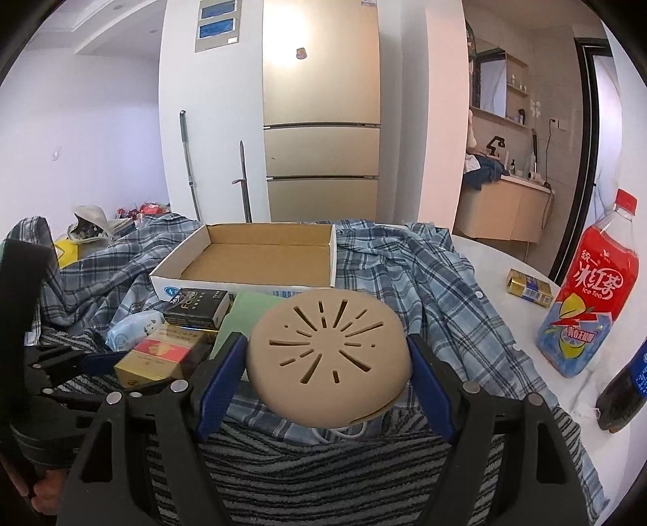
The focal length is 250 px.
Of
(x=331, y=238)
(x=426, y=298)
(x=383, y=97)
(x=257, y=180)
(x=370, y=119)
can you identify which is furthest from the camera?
(x=257, y=180)

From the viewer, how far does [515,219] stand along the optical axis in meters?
1.210

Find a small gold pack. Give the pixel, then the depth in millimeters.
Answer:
(530, 287), 286 millimeters

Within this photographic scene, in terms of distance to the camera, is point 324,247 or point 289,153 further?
point 289,153

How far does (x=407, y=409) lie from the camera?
0.546ft

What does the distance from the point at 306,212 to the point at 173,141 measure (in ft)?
3.991

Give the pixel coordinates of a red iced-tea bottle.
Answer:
(586, 299)

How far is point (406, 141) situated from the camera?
1.321m

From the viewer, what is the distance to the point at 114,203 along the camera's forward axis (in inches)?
83.78

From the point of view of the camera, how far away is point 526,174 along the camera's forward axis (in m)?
1.290

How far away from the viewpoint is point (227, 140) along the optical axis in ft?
4.660

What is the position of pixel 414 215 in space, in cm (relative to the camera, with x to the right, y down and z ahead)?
(51.7, -30.9, 131.4)

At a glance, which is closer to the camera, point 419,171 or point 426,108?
point 426,108

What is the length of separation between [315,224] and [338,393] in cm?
35.3

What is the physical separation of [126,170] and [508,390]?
357.7 cm

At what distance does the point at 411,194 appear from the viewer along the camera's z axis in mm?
1326

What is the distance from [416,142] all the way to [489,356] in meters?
1.297

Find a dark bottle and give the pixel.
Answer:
(626, 384)

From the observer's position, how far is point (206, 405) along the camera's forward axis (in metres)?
0.065

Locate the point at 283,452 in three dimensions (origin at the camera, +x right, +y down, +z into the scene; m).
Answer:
(-0.025, 0.117, 0.128)
